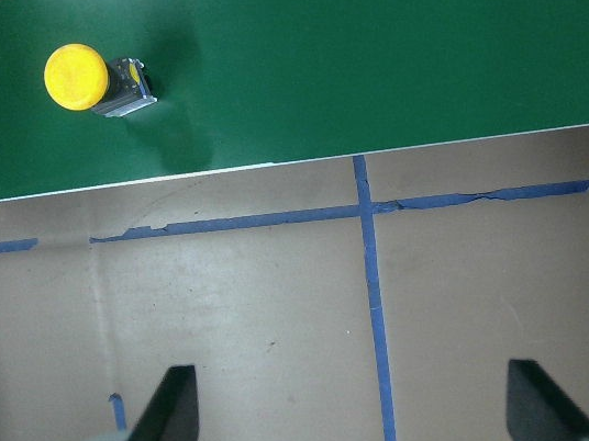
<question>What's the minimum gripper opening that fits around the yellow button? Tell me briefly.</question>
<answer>The yellow button is roughly 3.7 cm across.</answer>
